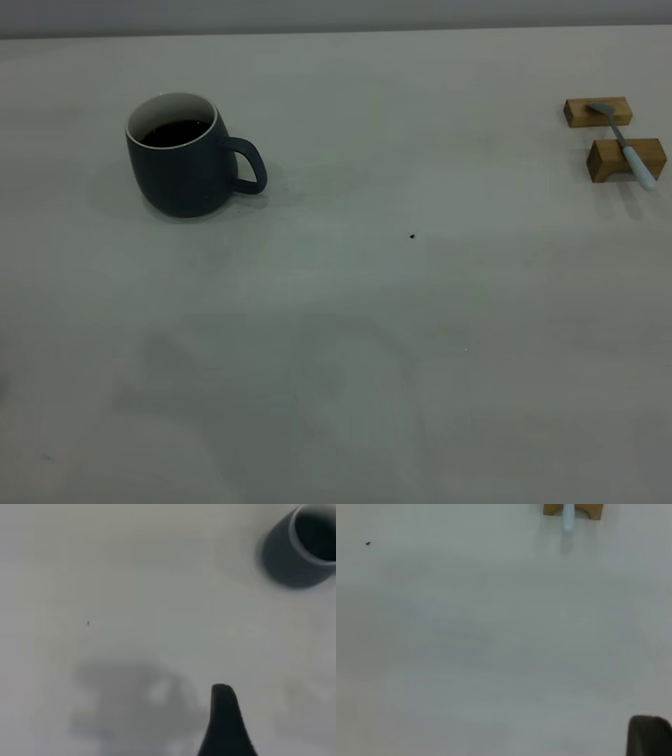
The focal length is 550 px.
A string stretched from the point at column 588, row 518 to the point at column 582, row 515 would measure 0.7cm.
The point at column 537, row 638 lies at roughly 51.5cm from the camera.
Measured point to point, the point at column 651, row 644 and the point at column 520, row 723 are 14.2cm apart.
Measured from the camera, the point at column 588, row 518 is 58.0cm away.
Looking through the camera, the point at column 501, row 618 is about 52.4cm away.
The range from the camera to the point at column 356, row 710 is 48.1cm.
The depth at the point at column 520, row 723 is 47.7cm.
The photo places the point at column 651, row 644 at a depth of 51.2cm.
